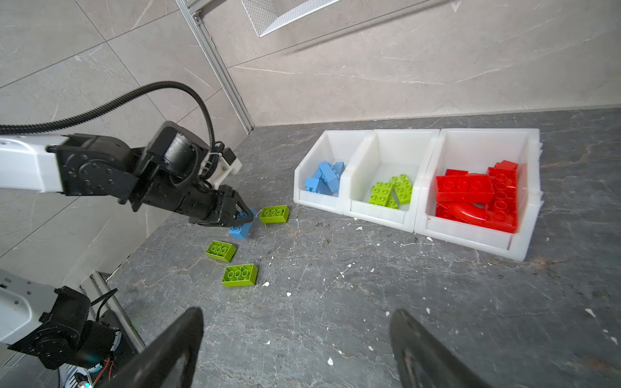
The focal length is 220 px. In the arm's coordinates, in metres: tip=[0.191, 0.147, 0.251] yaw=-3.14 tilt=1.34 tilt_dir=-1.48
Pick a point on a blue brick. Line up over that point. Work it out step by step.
Blue brick: at (236, 235)
Spot straight below the gripper: below the picture
Error right in the picture ≈ -0.220 m
Error up in the picture ≈ 0.265 m
Picture right, in the arm's axes = (cos(yaw), sin(yaw)) = (cos(-3.14), sin(-3.14)) = (-1.000, -0.002)
Picture up, in the arm's axes = (-sin(yaw), cos(yaw)) = (0.002, -1.000)
Move = error right × picture right + error up × picture up = -0.220 × (-1.000, -0.002) + 0.265 × (0.002, -1.000) = (0.221, -0.265) m
Goal = tip + move = (0.191, 0.147) + (0.221, -0.265) = (0.412, -0.118) m
Distance to move = √(0.221² + (-0.265)²) = 0.345 m
Already lined up (within 0.02 m)? 0.345 ≥ 0.02, so no
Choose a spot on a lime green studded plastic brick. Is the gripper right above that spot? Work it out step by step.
Lime green studded plastic brick: at (240, 275)
Spot straight below the gripper: below the picture
Error right in the picture ≈ -0.195 m
Error up in the picture ≈ 0.176 m
Picture right, in the arm's axes = (cos(yaw), sin(yaw)) = (cos(-3.14), sin(-3.14)) = (-1.000, -0.002)
Picture up, in the arm's axes = (-sin(yaw), cos(yaw)) = (0.002, -1.000)
Move = error right × picture right + error up × picture up = -0.195 × (-1.000, -0.002) + 0.176 × (0.002, -1.000) = (0.195, -0.176) m
Goal = tip + move = (0.191, 0.147) + (0.195, -0.176) = (0.386, -0.029) m
Distance to move = √(0.195² + (-0.176)²) = 0.263 m
Lined up (within 0.02 m)? 0.263 ≥ 0.02, so no
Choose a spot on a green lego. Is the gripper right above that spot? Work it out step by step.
Green lego: at (380, 190)
Spot straight below the gripper: below the picture
Error right in the picture ≈ 0.092 m
Error up in the picture ≈ 0.273 m
Picture right, in the arm's axes = (cos(yaw), sin(yaw)) = (cos(-3.14), sin(-3.14)) = (-1.000, -0.002)
Picture up, in the arm's axes = (-sin(yaw), cos(yaw)) = (0.002, -1.000)
Move = error right × picture right + error up × picture up = 0.092 × (-1.000, -0.002) + 0.273 × (0.002, -1.000) = (-0.091, -0.273) m
Goal = tip + move = (0.191, 0.147) + (-0.091, -0.273) = (0.100, -0.126) m
Distance to move = √((-0.091)² + (-0.273)²) = 0.288 m
Lined up (within 0.02 m)? 0.288 ≥ 0.02, so no
